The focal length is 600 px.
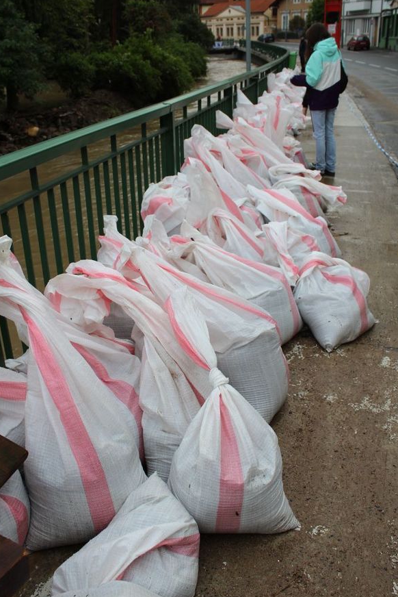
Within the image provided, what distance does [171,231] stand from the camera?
3425mm

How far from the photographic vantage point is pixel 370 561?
177cm

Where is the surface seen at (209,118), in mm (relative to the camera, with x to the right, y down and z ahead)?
(99, -1672, 5505)

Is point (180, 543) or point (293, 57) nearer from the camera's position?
point (180, 543)

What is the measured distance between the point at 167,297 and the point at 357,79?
929 inches

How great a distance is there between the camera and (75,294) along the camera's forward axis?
2094 mm

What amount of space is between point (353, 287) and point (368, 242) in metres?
1.62

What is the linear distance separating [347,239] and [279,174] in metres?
0.73

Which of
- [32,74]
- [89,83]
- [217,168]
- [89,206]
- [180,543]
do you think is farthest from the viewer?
[89,83]

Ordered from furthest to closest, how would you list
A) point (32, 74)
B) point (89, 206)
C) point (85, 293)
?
point (32, 74)
point (89, 206)
point (85, 293)

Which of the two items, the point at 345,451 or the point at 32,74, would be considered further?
the point at 32,74

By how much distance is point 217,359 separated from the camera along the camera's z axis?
2270 mm

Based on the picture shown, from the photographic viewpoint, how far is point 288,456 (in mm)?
2227

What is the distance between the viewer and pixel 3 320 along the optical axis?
2.23 metres

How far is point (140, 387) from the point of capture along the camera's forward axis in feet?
6.58

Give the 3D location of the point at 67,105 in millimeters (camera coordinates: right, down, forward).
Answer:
(-4806, -7029, 21519)

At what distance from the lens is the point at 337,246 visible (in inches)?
157

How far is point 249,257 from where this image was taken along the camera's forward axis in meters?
3.17

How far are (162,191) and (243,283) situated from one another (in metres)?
1.03

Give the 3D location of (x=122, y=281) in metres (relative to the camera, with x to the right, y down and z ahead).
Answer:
(-0.28, -0.06, 2.17)

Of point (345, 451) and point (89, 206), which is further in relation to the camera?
point (89, 206)

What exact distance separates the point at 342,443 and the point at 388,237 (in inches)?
106

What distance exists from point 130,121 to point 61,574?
2.36 m
